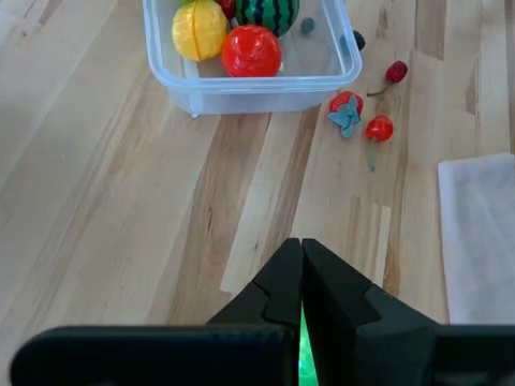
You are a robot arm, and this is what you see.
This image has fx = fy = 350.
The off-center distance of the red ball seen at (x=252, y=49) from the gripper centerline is 3.1cm left.
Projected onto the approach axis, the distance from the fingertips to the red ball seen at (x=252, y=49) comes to 23.1cm.
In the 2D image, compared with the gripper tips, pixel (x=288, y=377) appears lower.
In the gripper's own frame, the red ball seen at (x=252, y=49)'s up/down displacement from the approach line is 7.2cm up.
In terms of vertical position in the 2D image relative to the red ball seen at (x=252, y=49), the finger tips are further down.
